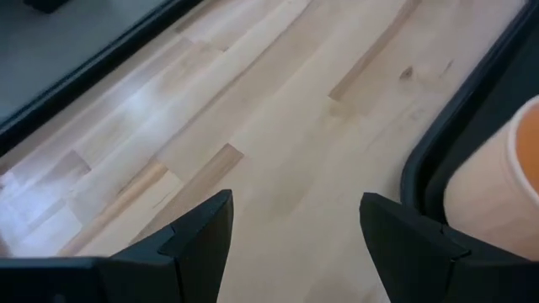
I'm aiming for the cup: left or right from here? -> Right.
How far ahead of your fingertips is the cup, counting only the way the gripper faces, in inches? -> 1 inch.
